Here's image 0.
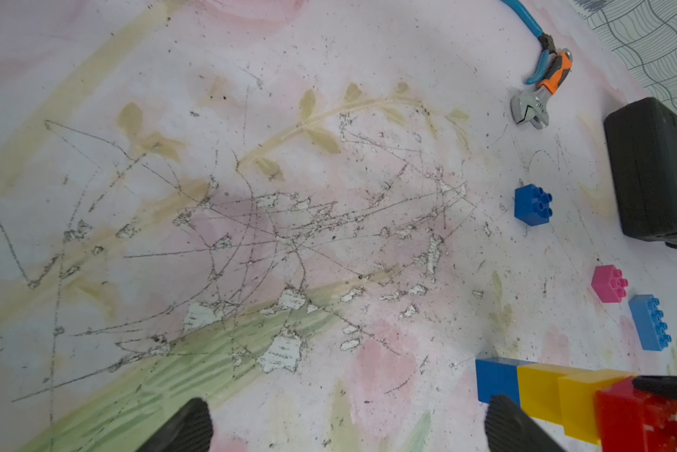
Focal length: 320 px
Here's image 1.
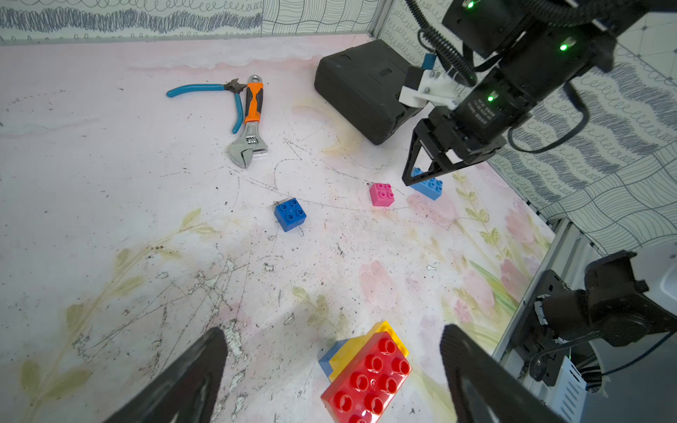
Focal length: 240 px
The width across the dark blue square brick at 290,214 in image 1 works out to 3.6 centimetres.
